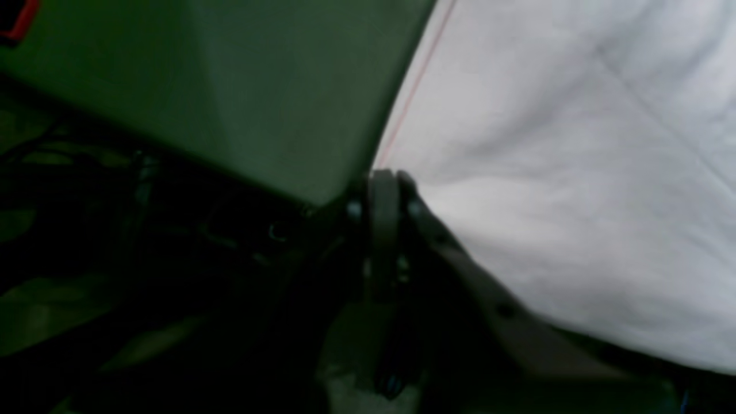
Give the depth of the point at 529,155 relative to the camera. Measure in mm. 184 millimetres
Depth of the point at 387,27 from the viewer? Measure in mm. 174 millimetres
For this image, determine the depth of the point at 382,207. Measure in mm. 102 millimetres
the depth at the point at 712,363? Measure in mm. 205 millimetres
Need depth of the point at 641,244 from the camera. Measure in mm. 196 millimetres
Estimate how far from the lens the point at 303,83 is. Measure in mm. 172 millimetres
depth of the point at 525,19
Measure in mm. 176 millimetres
